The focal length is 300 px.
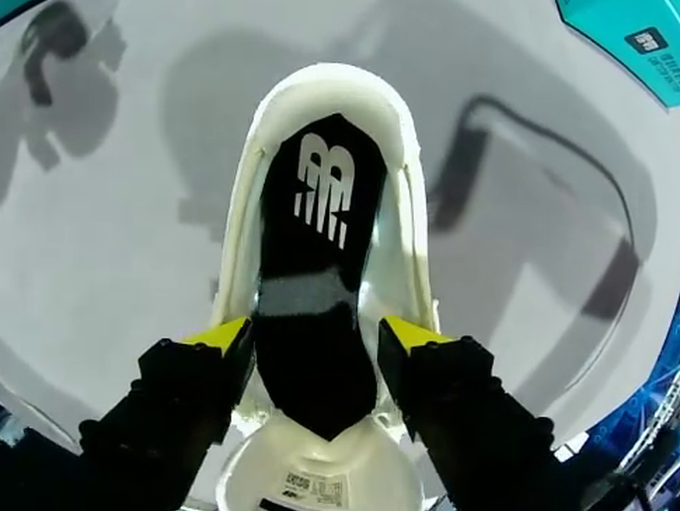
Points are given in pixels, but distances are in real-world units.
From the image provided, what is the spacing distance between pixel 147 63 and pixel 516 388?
452 mm

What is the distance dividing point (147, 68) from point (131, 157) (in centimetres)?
7.0

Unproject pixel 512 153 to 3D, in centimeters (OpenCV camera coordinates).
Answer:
(14.0, -7.5, 20.0)

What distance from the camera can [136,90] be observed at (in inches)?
6.06

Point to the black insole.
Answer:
[317,228]

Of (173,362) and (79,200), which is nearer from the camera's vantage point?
(173,362)

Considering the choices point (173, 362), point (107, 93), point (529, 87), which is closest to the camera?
point (173, 362)

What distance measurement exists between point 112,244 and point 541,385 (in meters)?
0.450

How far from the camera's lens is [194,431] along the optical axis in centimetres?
5.8

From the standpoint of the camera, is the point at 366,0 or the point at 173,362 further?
the point at 366,0

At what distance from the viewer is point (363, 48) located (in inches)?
6.65

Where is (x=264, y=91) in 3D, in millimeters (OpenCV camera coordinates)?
(-49, -106, 169)

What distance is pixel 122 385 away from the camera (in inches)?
8.12

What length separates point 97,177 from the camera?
164 millimetres

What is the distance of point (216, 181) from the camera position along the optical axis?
17.9 centimetres

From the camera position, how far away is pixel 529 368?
0.837ft

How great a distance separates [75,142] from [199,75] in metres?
0.123

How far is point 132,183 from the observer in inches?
6.71
